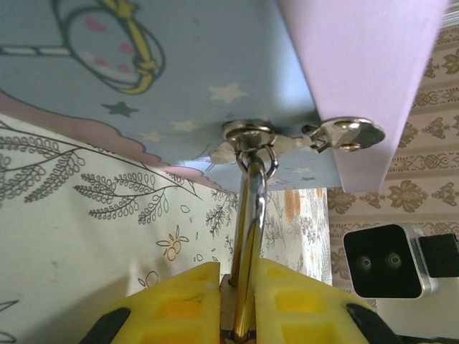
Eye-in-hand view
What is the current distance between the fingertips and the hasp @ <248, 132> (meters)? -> 0.054 m
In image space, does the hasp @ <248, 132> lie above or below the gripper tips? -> above
